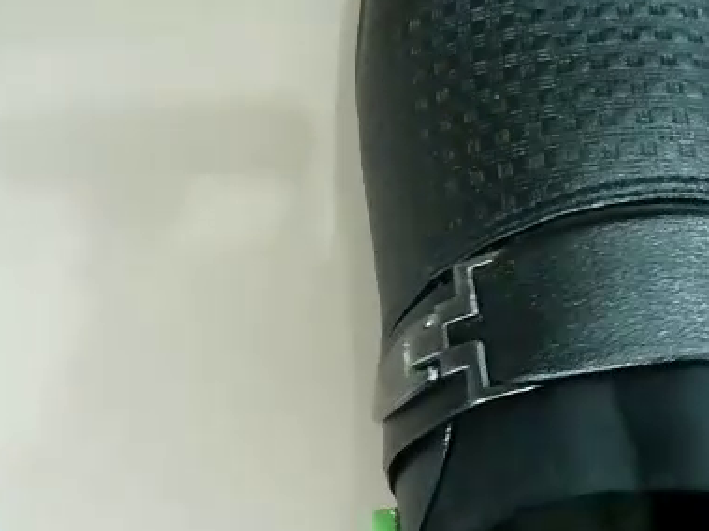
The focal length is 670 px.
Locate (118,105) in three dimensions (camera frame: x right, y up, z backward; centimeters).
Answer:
(-5.7, 4.0, -15.7)

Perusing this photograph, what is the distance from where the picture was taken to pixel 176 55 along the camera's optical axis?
0.157 m

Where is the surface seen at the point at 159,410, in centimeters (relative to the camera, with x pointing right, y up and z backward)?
(-5.3, -3.8, -17.3)

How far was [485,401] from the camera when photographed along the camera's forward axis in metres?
0.096

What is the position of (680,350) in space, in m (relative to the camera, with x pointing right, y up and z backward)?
(0.046, -0.011, -0.088)

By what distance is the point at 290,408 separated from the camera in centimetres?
17.8

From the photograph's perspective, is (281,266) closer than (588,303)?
No

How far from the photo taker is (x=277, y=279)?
171 mm

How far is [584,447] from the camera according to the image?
0.090 m

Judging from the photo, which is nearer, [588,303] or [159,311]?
[588,303]

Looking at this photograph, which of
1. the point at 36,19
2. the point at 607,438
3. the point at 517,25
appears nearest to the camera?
the point at 607,438

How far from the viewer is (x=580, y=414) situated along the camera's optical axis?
9.1 cm

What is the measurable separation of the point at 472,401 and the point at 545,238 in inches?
1.06

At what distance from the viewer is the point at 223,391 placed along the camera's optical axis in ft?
0.574

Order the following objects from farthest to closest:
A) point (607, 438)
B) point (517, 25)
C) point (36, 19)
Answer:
point (36, 19)
point (517, 25)
point (607, 438)

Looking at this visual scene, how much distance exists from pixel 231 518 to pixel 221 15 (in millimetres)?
136

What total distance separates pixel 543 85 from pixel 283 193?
79 millimetres

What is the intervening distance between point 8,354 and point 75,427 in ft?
0.090

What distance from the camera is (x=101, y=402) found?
0.560 feet

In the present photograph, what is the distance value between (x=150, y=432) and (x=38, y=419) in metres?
0.032

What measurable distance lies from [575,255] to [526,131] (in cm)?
2.2

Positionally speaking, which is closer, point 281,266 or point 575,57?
point 575,57

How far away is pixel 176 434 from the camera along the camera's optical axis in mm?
175
